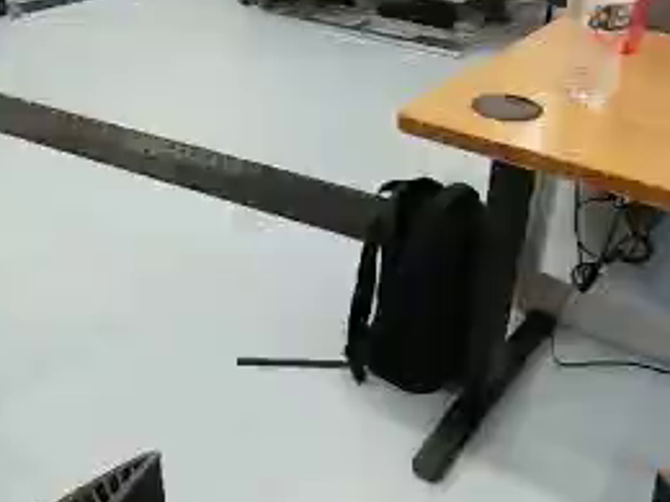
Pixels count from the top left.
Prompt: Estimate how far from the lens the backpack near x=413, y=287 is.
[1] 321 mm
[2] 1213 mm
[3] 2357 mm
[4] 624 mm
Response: [2]

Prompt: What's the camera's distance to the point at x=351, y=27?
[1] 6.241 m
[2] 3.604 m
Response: [2]

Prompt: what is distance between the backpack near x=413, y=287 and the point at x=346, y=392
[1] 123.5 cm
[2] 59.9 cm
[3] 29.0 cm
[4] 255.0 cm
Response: [3]

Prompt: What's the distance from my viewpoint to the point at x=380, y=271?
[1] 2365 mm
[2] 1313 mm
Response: [2]

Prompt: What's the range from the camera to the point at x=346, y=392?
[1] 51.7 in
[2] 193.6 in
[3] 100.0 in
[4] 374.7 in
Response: [1]

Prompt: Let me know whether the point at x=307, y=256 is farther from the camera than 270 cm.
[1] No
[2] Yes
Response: [1]

